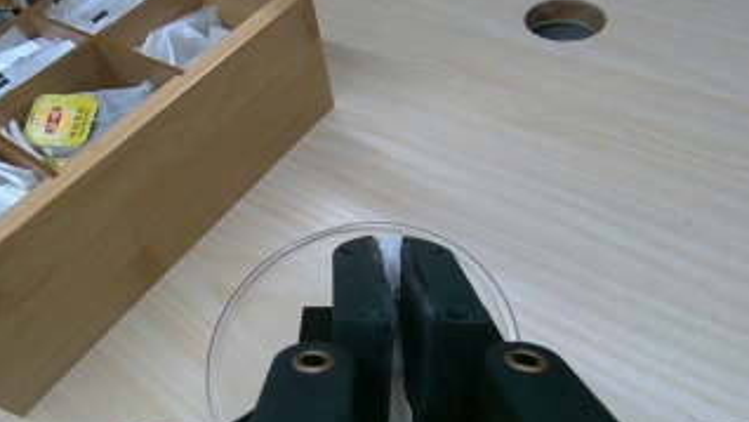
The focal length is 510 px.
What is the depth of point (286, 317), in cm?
23.1
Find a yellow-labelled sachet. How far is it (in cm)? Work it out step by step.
Pixel: (62, 119)
Endpoints: (29, 121), (93, 121)
Apparent size = 93 - 29 = 64 px
Real size ≈ 3.1 cm
Depth = focal length · real size / apparent size = 510 · 3.1 / 64 = 24.7 cm
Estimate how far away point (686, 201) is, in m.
0.232
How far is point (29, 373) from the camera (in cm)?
21.4
